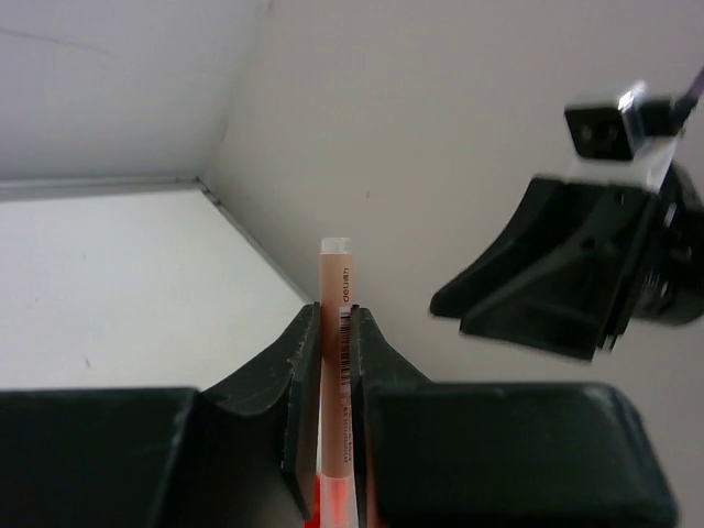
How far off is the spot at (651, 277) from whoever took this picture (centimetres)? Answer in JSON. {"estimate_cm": 24.5}
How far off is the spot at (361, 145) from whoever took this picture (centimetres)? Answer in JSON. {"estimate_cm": 57.2}
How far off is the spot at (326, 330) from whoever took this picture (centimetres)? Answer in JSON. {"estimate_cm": 14.2}
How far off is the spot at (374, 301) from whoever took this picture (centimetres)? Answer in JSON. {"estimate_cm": 60.8}
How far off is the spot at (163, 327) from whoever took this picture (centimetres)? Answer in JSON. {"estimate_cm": 43.3}
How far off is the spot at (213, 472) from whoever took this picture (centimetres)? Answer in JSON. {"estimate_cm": 4.7}
